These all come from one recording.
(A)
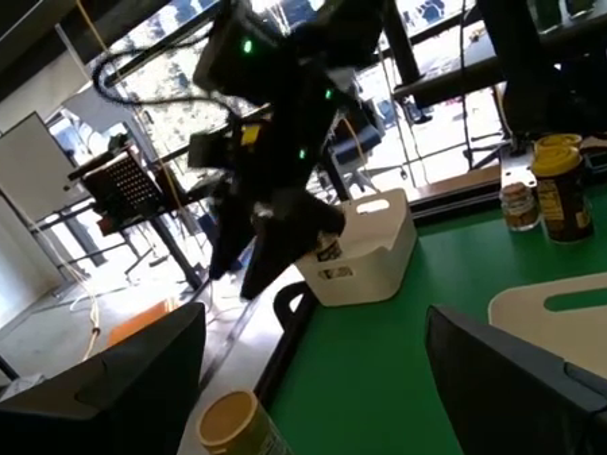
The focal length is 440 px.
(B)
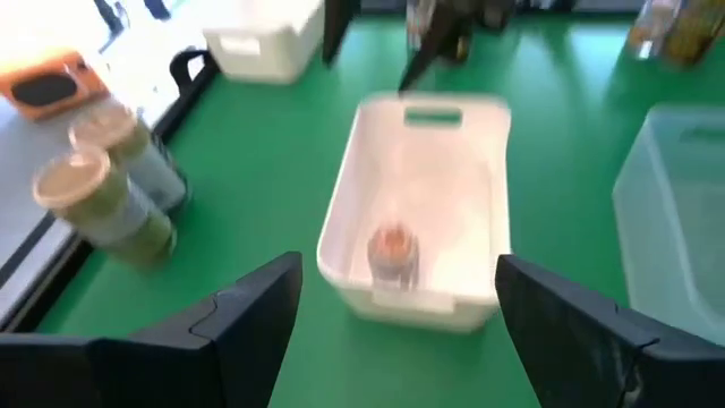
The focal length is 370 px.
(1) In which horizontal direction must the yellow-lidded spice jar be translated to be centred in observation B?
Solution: right
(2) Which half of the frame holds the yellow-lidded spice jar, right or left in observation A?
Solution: right
